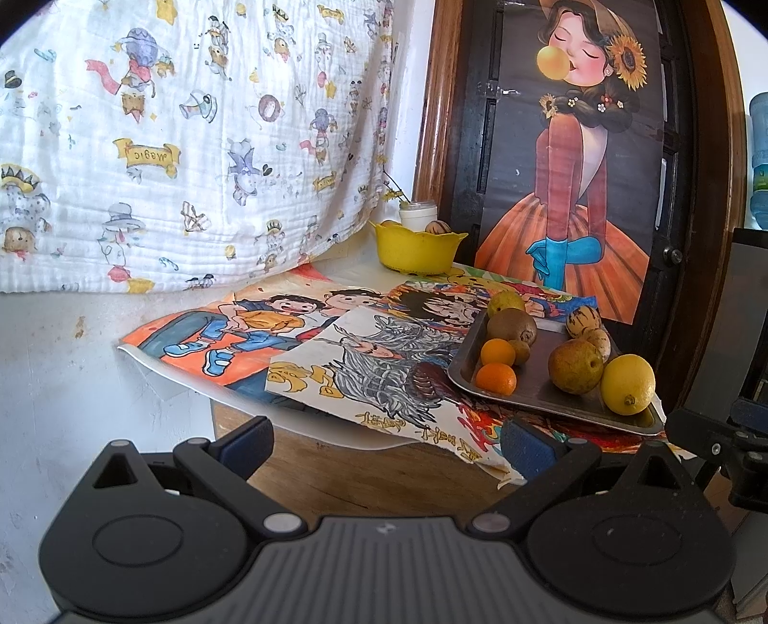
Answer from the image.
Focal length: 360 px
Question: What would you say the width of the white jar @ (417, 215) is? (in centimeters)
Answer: About 7.6cm.

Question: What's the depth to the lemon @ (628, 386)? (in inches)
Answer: Looks like 9.7in.

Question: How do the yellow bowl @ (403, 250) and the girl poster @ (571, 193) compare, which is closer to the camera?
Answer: the yellow bowl

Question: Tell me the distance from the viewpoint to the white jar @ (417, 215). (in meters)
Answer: 0.700m from the camera.

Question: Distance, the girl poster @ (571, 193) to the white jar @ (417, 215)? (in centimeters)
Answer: About 59.0cm, straight-line.

